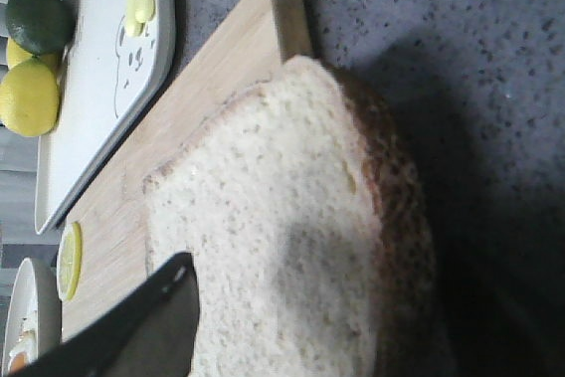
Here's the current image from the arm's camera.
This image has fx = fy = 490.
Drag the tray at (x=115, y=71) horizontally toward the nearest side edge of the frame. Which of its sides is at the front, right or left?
Left.
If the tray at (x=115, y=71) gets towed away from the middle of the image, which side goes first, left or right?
Left.
